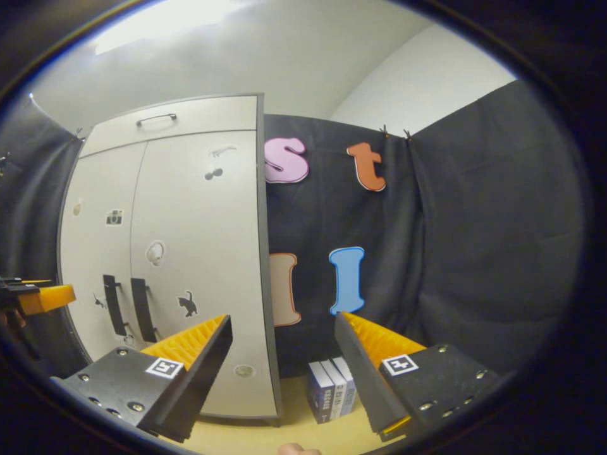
Tell me how far into the scene the spot at 246,265 sits, measured from the camera. In cm, please. Answer in JSON.
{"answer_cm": 32}
please estimate depth for the spot at 412,276
In cm, please. Answer in JSON.
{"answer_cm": 78}
In this picture, how far from the camera is the spot at 372,243, in cm? Answer in JSON.
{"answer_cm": 77}
What is the distance between the camera and the spot at 425,156, in cm? Answer in JSON.
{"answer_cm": 82}
What's the camera depth reading for the spot at 352,186, in cm? Answer in JSON.
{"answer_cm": 78}
